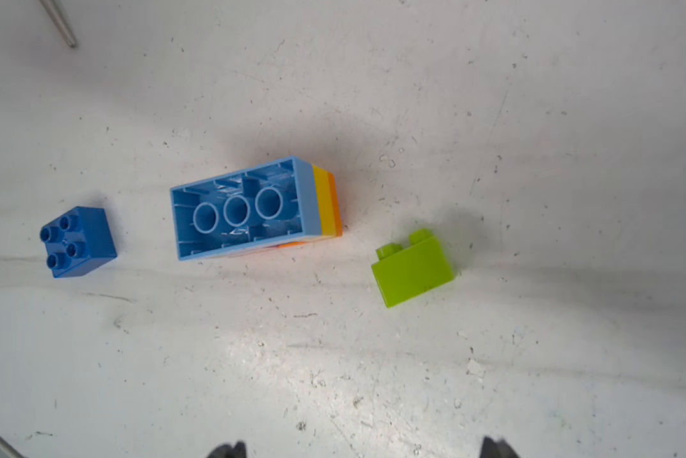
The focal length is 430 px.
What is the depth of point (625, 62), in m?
0.192
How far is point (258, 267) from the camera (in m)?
0.239
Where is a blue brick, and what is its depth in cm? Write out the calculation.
Location: (77, 241)
Edges: (68, 212), (85, 273)
Span in the image = sqrt((85 - 68)^2 + (273 - 212)^2) = 63 px
True span: about 3.5 cm
Depth = focal length * true span / span in the image = 430 * 3.5 / 63 = 23.9 cm
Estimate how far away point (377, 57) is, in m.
0.225
